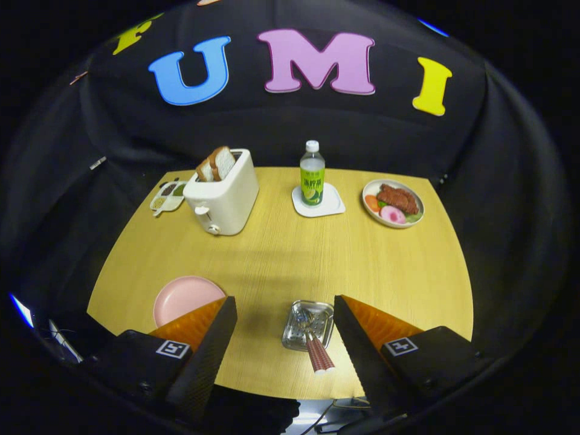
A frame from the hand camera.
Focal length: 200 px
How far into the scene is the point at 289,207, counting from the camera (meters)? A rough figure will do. Approx. 0.56 m
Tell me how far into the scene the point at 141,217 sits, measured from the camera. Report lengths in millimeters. Approx. 607 mm
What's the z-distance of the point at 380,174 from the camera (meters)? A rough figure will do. Approx. 0.64 m
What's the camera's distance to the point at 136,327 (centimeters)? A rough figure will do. Approx. 32 cm
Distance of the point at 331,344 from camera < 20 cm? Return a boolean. False
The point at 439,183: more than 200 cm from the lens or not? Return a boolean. False
